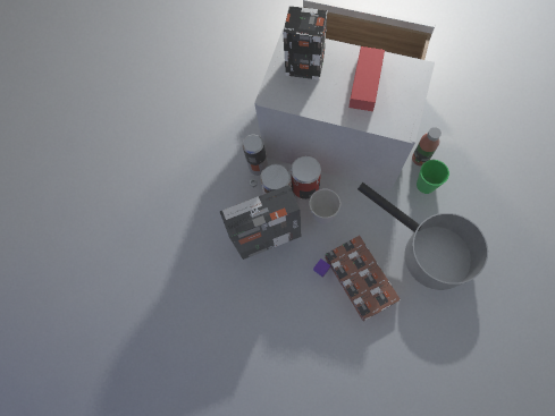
<question>camera to the spot at x=439, y=181 distance pls
Report lengths in cm. Return JSON.</question>
<answer>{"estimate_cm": 107}</answer>
<question>camera to the bottle at x=427, y=146 distance pls
Report lengths in cm. Return JSON.</question>
<answer>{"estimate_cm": 104}</answer>
<question>camera to the pot at x=439, y=246 distance pls
Report lengths in cm. Return JSON.</question>
<answer>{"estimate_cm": 104}</answer>
<question>camera to the cup at x=432, y=175 distance pls
Report lengths in cm. Return JSON.</question>
<answer>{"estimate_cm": 109}</answer>
<question>camera to the spot at x=326, y=196 distance pls
Report lengths in cm. Return JSON.</question>
<answer>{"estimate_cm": 106}</answer>
<question>camera to the block at x=367, y=78 distance pls
Report lengths in cm. Return JSON.</question>
<answer>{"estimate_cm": 90}</answer>
<question>What distance is the spot at x=17, y=270 from the camera at? Report lengths in cm. Return JSON.</question>
<answer>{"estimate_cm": 110}</answer>
<question>Estimate depth: the spot at x=308, y=50. Report lengths in cm. Return JSON.</question>
<answer>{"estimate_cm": 87}</answer>
